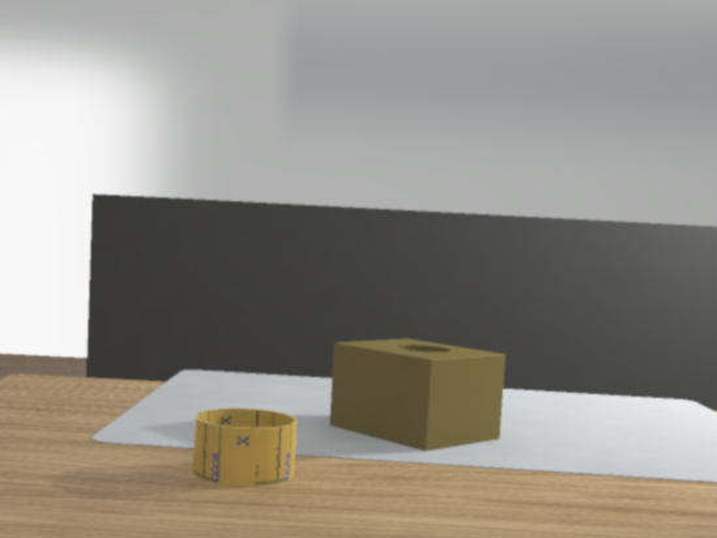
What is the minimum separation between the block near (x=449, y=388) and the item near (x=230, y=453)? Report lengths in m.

0.108 m

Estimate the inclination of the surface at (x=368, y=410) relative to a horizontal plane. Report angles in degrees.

90°

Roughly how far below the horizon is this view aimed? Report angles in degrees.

2°

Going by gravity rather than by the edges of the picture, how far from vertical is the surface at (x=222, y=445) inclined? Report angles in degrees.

0°

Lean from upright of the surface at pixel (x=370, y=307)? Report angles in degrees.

0°

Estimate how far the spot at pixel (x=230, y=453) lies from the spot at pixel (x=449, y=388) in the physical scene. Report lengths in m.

0.183 m

